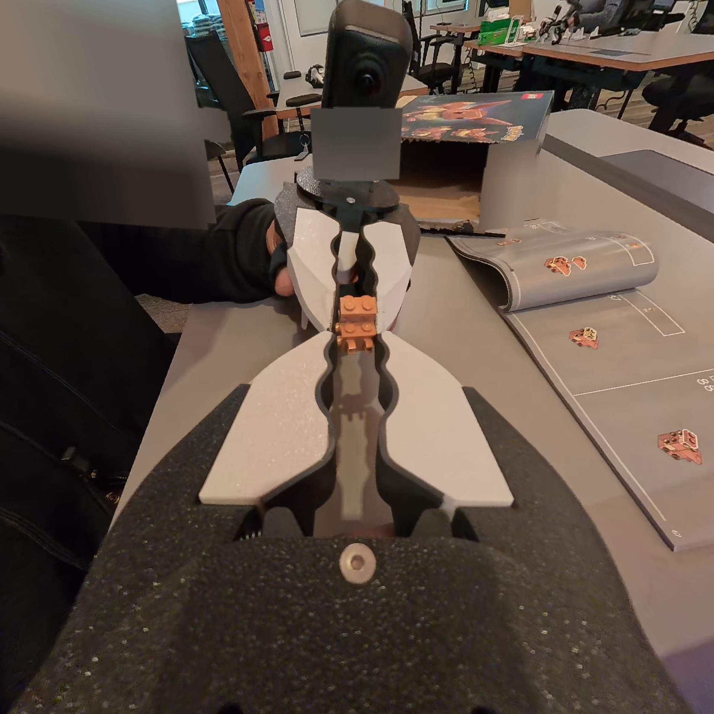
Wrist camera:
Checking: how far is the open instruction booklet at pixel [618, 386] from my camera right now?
21.8 centimetres
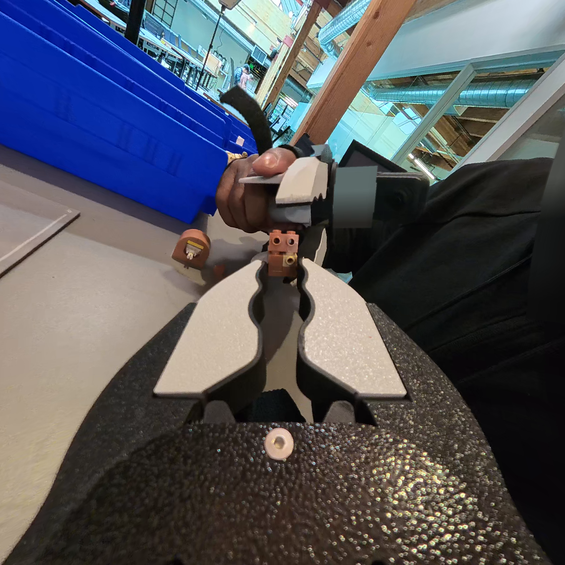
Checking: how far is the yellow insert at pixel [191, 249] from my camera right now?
24.1 centimetres
